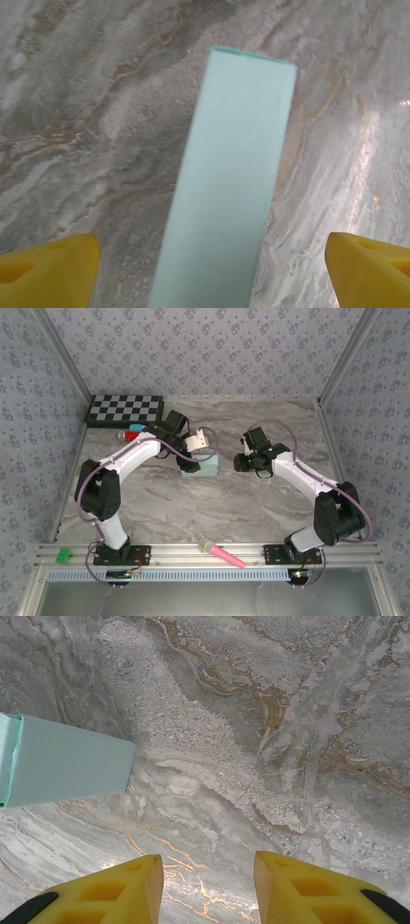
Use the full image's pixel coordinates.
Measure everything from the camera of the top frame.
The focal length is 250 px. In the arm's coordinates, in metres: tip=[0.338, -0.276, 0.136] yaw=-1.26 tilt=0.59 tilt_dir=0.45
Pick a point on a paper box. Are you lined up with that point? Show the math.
Paper box: at (231, 179)
Spot straight below the gripper: (213, 243)
Offset right in the picture ≈ 0.007 m
Offset up in the picture ≈ 0.026 m
Picture right, in the arm's axes = (cos(yaw), sin(yaw)) = (cos(-1.26), sin(-1.26)) = (0.306, -0.952)
Picture up, in the arm's axes = (-sin(yaw), cos(yaw)) = (0.952, 0.306)
Move = offset right × picture right + offset up × picture up = 0.007 × (0.306, -0.952) + 0.026 × (0.952, 0.306) = (0.027, 0.001) m
Goal = tip + move = (0.338, -0.276) + (0.027, 0.001) = (0.365, -0.275) m
Length of the move = √(0.027² + 0.001²) = 0.027 m
Lined up (within 0.02 m)? 0.027 ≥ 0.02, so no
